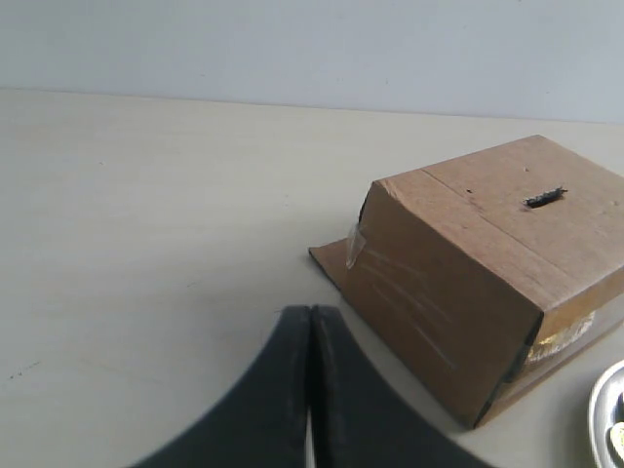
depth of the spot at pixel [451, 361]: 28.7 cm
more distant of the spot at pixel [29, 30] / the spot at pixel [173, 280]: the spot at pixel [29, 30]
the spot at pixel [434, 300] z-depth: 28.7 cm
